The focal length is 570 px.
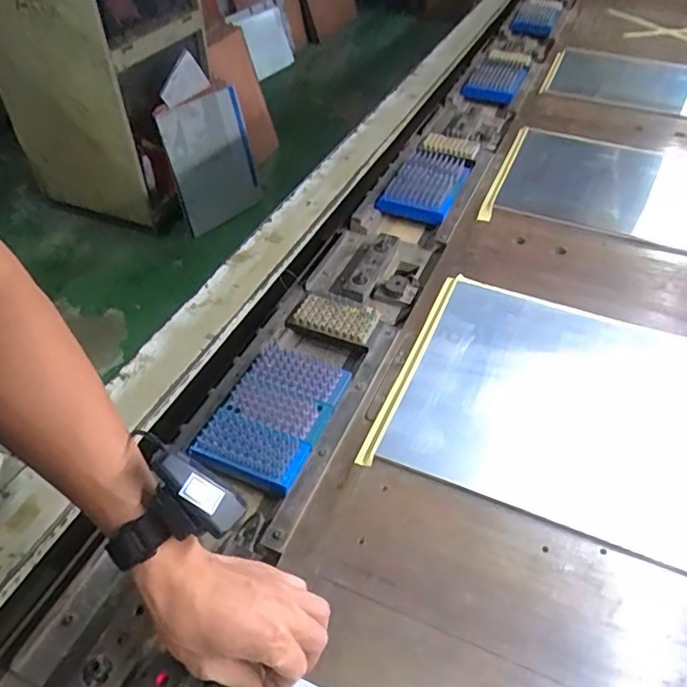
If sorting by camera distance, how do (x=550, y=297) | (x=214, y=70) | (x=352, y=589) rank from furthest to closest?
(x=214, y=70), (x=550, y=297), (x=352, y=589)

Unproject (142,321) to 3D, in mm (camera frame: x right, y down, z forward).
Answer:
(-693, -75, 1963)

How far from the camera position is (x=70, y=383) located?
393 millimetres

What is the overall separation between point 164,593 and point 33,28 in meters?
1.88

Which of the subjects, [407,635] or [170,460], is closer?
[170,460]

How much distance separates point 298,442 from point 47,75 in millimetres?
1785

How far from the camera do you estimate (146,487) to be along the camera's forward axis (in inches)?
15.87

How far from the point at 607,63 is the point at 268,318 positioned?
1125 millimetres

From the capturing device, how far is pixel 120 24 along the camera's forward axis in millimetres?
1720

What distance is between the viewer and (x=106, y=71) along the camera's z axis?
1.72 m

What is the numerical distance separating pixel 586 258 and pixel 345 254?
14.71 inches

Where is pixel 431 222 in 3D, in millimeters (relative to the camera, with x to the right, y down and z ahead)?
(147, -201, 943)

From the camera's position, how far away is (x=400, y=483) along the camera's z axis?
1.918 feet

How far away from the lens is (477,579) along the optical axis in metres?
0.51

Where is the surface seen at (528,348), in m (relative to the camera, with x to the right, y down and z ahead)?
(0.234, 0.007, 0.715)

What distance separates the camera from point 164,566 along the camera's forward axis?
0.39 meters

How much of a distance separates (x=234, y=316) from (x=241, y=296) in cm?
4.6

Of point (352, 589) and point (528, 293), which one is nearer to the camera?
point (352, 589)

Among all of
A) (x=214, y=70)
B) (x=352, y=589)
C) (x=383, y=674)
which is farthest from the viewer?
(x=214, y=70)

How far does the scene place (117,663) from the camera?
0.46 m

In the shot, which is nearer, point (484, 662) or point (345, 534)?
point (484, 662)

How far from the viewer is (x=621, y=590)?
503mm

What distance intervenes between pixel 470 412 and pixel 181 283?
1611mm
